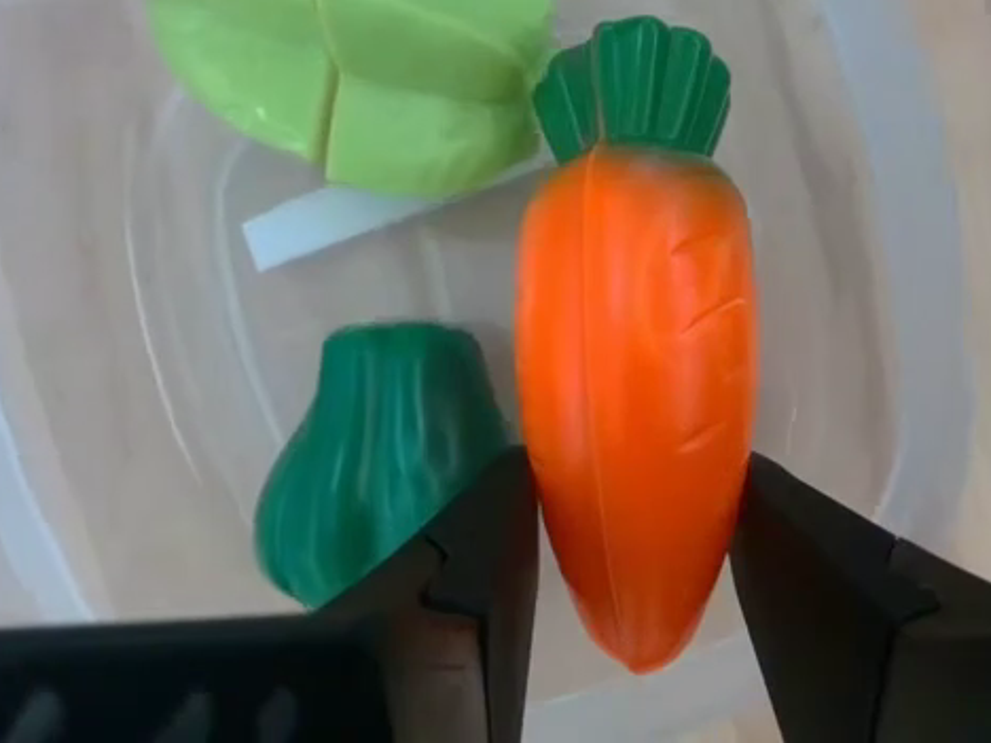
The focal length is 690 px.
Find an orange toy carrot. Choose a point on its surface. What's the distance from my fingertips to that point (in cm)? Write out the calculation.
Where the fingertips would meet: at (647, 488), depth ≈ 11.0 cm
Orange toy carrot: at (636, 299), depth ≈ 9.1 cm
Ahead = object depth − fingertip depth = 9.1 − 11.0 = -1.9 cm
Right of the fingertips ≈ -0.3 cm
Down from the fingertips ≈ -2.8 cm
Total distance = √(ahead² + right² + down²) = √((-1.9)² + (-0.3)² + (-2.8)²) = 3.4 cm
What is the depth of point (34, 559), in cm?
16.5
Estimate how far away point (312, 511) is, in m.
0.111
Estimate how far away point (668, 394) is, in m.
0.091
